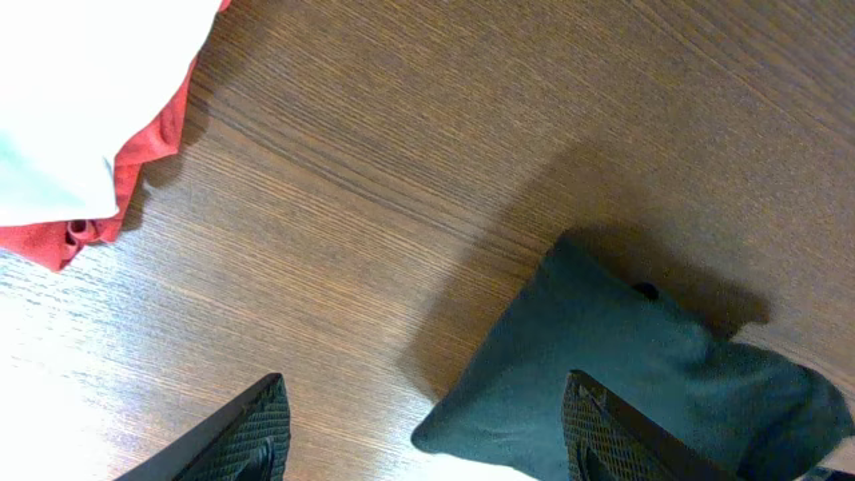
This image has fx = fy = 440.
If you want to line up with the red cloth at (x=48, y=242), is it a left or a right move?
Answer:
left
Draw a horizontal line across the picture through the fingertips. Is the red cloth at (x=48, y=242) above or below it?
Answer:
above
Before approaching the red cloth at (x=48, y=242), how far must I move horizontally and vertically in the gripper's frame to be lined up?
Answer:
left: 20.2 cm and down: 2.9 cm
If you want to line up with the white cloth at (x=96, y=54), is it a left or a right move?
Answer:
left
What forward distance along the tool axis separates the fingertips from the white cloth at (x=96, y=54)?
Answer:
14.1 cm
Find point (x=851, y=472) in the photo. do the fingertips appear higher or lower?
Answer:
higher
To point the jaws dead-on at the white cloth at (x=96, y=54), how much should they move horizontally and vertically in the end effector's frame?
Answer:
left: 15.0 cm and up: 6.3 cm
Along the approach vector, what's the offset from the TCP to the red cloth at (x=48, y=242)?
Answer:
13.4 cm
